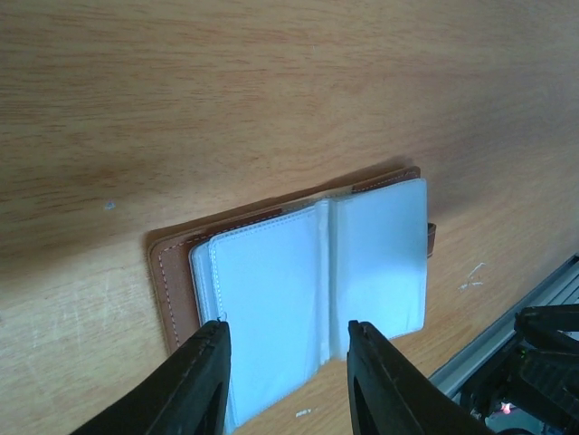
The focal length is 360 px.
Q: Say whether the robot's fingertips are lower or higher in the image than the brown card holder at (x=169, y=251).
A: lower
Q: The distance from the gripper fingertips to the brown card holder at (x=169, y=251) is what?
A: 60 mm
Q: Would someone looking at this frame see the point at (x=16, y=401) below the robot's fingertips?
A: yes
